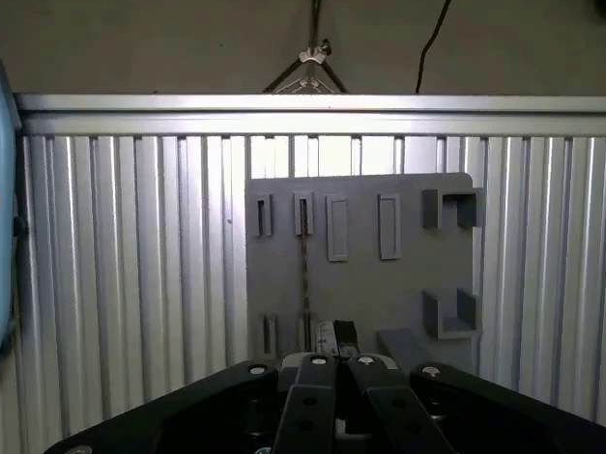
How far back from the lens is the spot at (38, 318)?
around 35.4 centimetres

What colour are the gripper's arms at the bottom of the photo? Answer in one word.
Black

Give me the range from the camera to the grey holder tray @ (399, 284).
around 35.0 centimetres

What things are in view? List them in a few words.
Grey board with raised holders, ridged metal panel, black gripper, dark cable

Distance of the spot at (14, 248) from the lens?
around 33.1 centimetres

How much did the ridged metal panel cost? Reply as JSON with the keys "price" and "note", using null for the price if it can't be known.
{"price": null, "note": "The photo can't show what the panel cost."}

